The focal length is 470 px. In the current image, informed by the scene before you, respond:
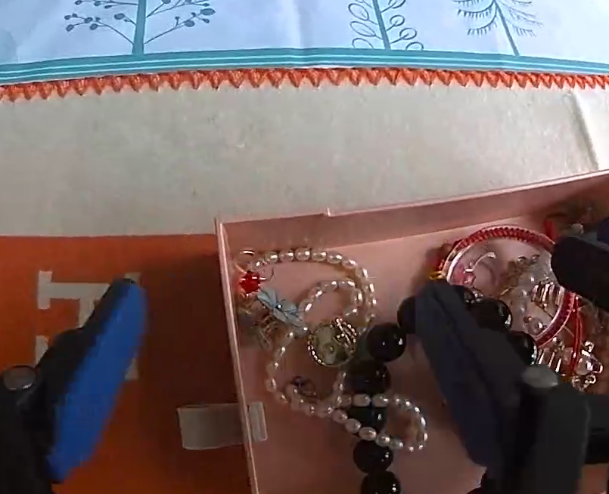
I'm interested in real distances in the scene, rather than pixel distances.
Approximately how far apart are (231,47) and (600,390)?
0.802 feet

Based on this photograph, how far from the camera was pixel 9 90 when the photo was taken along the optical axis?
0.191 metres

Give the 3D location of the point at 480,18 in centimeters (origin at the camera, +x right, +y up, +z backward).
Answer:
(10.5, 12.8, -23.3)

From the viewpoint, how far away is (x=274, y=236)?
159 millimetres

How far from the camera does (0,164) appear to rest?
0.599ft

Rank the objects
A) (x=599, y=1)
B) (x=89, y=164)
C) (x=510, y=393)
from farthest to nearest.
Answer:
(x=599, y=1) → (x=89, y=164) → (x=510, y=393)

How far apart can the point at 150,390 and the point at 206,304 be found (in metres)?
0.042

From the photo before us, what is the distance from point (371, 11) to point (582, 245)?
167 mm

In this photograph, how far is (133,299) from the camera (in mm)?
111

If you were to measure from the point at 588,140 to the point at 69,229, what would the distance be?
26.5 cm

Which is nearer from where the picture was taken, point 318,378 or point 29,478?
point 29,478

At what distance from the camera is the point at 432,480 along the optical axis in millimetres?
170

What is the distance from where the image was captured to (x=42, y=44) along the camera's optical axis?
0.200m

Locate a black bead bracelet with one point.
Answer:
(386, 482)

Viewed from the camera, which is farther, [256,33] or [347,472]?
[256,33]

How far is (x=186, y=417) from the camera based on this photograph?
144 mm

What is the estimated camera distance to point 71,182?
18.5 centimetres

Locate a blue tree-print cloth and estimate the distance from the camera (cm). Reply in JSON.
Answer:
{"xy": [263, 5], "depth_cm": 21.9}

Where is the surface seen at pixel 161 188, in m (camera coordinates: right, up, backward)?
(-0.060, 0.024, -0.190)
